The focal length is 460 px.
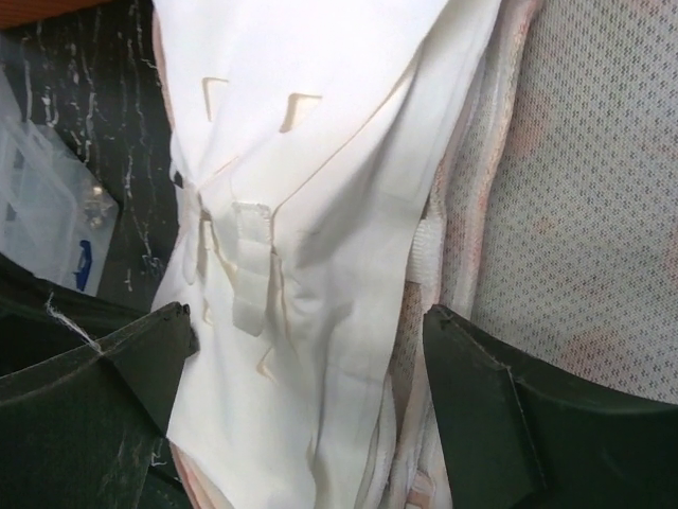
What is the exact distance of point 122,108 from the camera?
30.8cm

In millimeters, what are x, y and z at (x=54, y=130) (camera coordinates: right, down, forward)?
(-233, -101, 368)

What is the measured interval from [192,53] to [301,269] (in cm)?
10.2

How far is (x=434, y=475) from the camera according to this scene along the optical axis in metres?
0.163

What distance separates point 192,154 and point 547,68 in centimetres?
13.5

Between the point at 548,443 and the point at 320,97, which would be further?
the point at 320,97

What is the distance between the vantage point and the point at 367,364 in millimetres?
158

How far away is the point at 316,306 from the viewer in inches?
6.30

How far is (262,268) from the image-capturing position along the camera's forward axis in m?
0.164

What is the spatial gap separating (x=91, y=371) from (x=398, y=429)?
11.3cm

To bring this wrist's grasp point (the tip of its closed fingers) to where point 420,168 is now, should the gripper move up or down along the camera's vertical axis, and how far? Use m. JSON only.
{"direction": "up", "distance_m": 0.046}

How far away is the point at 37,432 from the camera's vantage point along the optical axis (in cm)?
6.9

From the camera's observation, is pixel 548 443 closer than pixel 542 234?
Yes

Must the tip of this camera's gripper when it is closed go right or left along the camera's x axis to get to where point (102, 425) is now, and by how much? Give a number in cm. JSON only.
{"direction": "left", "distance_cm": 3.5}

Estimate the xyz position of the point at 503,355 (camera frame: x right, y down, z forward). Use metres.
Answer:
(0.035, 0.021, 0.098)

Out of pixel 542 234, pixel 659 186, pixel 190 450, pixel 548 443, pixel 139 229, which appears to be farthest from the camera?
pixel 139 229

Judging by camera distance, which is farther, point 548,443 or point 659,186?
point 659,186

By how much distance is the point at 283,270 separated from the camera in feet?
0.522

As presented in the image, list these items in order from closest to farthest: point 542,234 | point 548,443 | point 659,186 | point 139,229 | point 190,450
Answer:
point 548,443 → point 659,186 → point 542,234 → point 190,450 → point 139,229

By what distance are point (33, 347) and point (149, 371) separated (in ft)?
0.381

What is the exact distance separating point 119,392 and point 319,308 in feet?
0.249

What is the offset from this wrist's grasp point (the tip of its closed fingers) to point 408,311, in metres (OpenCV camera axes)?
(0.036, 0.000, 0.011)

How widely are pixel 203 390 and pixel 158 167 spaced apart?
15.0 cm

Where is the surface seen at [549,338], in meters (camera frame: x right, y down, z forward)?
(0.071, 0.029, 0.157)

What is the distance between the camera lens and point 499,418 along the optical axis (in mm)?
87

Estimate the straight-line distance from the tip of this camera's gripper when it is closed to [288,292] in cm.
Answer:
1.6

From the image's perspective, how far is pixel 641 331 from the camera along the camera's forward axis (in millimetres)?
142
